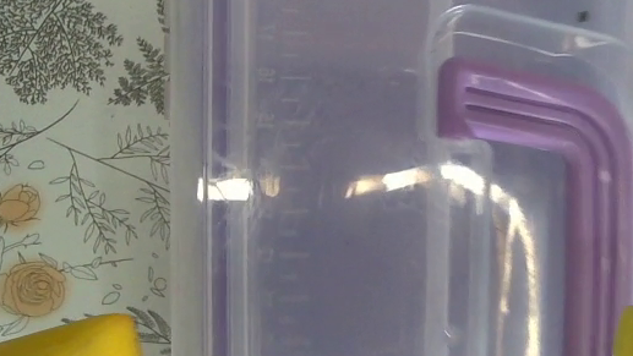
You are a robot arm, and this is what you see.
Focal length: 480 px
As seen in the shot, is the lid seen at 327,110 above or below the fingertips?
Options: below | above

above

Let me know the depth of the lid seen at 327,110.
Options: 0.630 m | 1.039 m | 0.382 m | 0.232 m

0.232 m

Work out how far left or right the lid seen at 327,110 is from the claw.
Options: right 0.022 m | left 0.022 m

left 0.022 m

